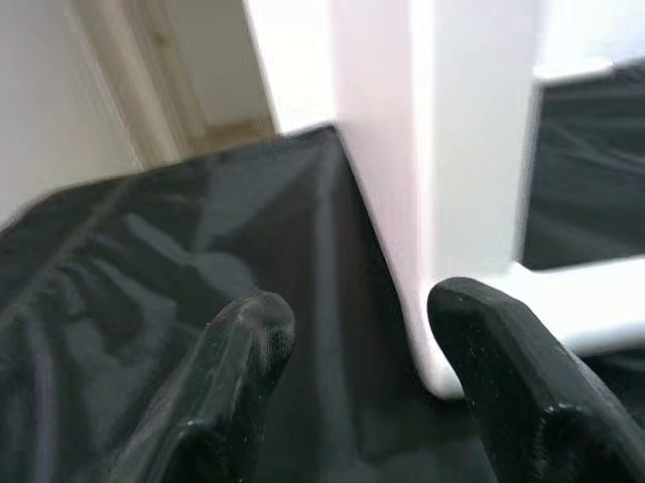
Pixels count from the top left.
Looking through the camera, pixel (77,421) is about 23 cm away.
Of pixel (264,276) and pixel (144,345), the one sitting further away is pixel (264,276).
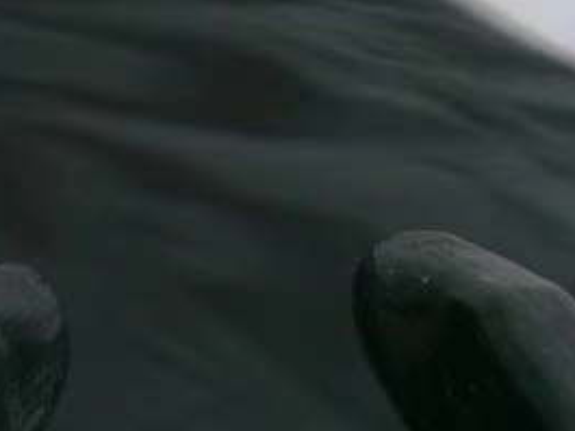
Looking through the camera, pixel (545,403) is about 7 cm away.
Of pixel (513,345) and pixel (372,334), the one sitting further away is pixel (372,334).
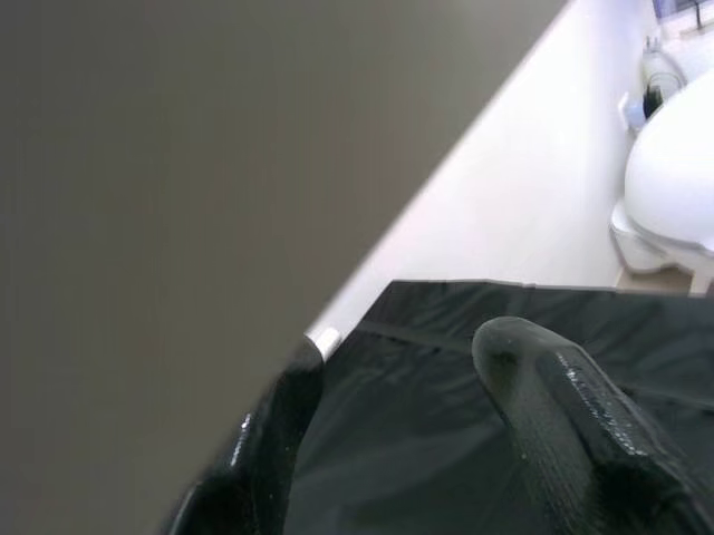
Looking through the camera, pixel (295,405) is about 8 cm away.
Of pixel (501,197) and pixel (12,101), the one sitting further away is pixel (501,197).
